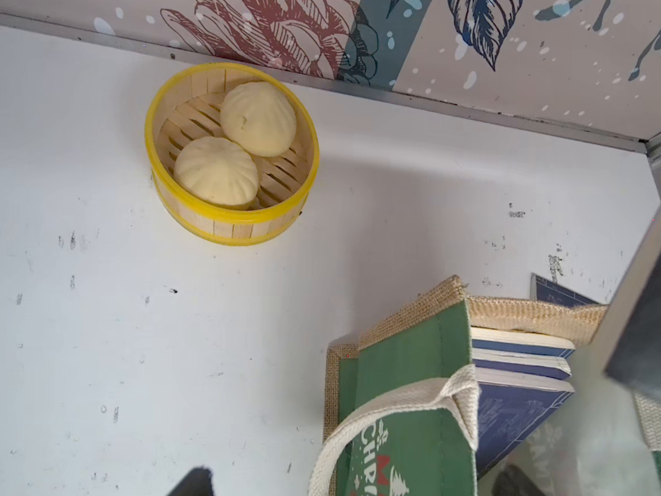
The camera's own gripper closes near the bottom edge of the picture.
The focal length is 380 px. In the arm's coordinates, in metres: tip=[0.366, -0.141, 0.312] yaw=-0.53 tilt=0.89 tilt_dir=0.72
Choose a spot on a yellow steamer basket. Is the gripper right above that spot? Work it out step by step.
Yellow steamer basket: at (161, 108)
Going straight down, the gripper lands at: (235, 439)
Gap right in the picture ≈ -0.101 m
Gap up in the picture ≈ 0.277 m
Picture right, in the arm's axes = (cos(yaw), sin(yaw)) = (cos(-0.53), sin(-0.53)) = (0.863, -0.506)
Picture up, in the arm's axes = (-sin(yaw), cos(yaw)) = (0.506, 0.863)
Move = gap right * picture right + gap up * picture up = -0.101 * (0.863, -0.506) + 0.277 * (0.506, 0.863) = (0.053, 0.290) m
New position = tip + move = (0.366, -0.141) + (0.053, 0.290) = (0.419, 0.149) m
Length of the move = sqrt(0.053^2 + 0.290^2) = 0.295 m
Lined up (within 0.02 m)? 0.295 >= 0.02, so no
